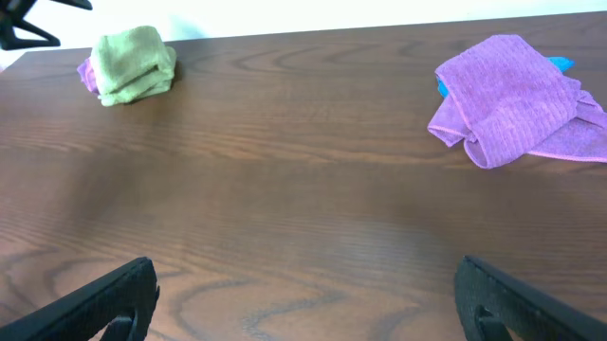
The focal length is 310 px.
Operator: In terms of depth, which comes first from the camera: the spot at column 120, row 57 or the spot at column 378, row 167?
Robot: the spot at column 378, row 167
Operator: farther from camera: the spot at column 304, row 215 than the spot at column 40, row 314?
Robot: yes
Operator: Does the camera see the spot at column 598, row 125 at a greater distance than the spot at column 487, row 297?
Robot: yes
Operator: How much distance separates the camera from the spot at column 47, row 208 (millimeters)?
Robot: 497 mm
